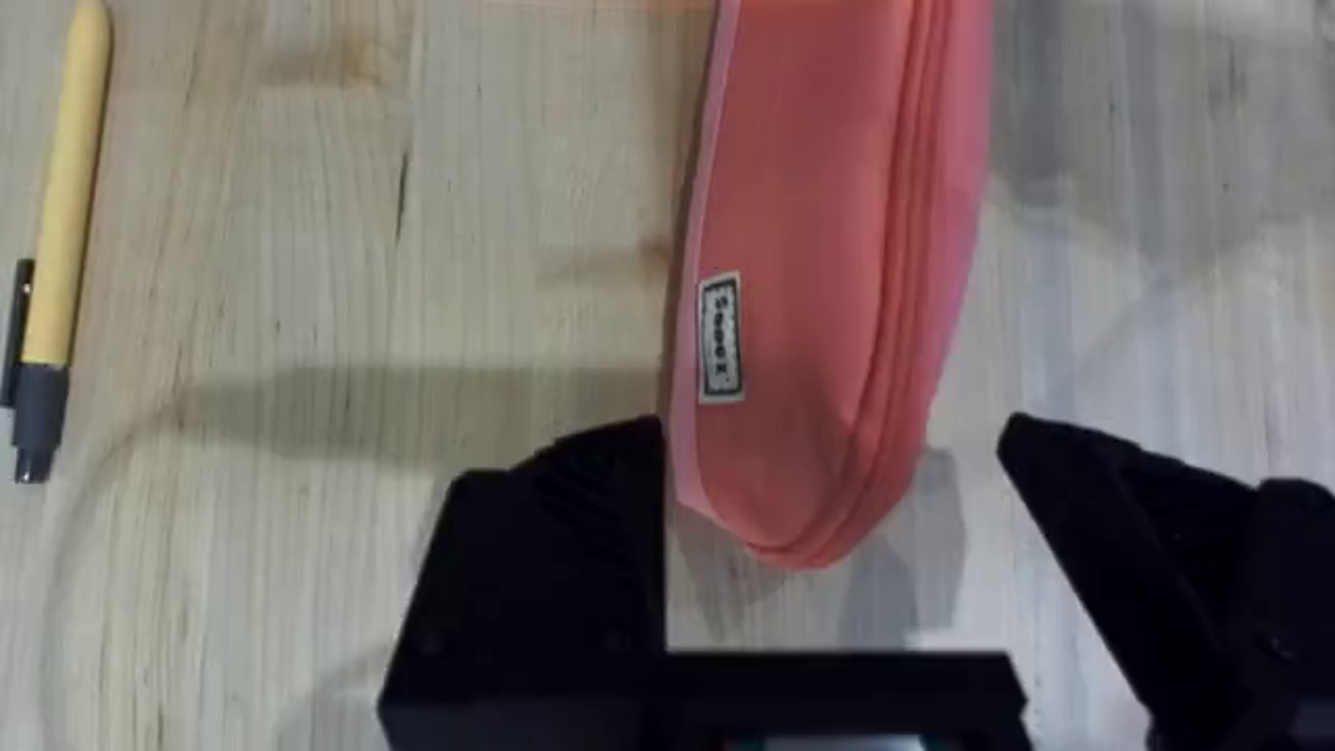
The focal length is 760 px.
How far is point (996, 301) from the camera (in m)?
0.29
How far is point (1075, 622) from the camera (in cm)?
28.1
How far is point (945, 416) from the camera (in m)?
0.28
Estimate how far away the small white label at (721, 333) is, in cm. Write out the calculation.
True span ≈ 3.7 cm
Edge pixels: (721, 274), (721, 401)
Apparent span = 401 - 274 = 127 px
Distance = focal length * true span / apparent span = 760 * 3.7 / 127 = 22.1 cm
